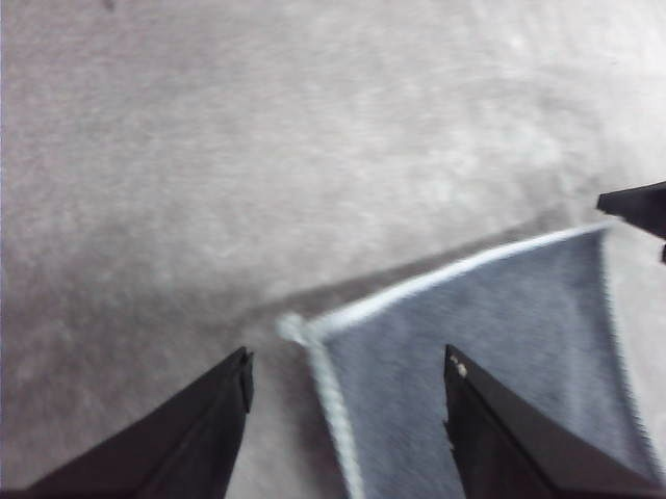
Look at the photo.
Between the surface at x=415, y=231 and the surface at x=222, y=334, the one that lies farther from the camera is the surface at x=415, y=231.
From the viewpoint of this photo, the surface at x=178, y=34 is 16 cm away.
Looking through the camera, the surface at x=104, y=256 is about 13 cm away.
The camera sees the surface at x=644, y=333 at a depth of 35 cm.
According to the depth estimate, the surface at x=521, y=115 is 31 cm from the camera.
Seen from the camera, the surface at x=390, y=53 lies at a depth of 24 cm.
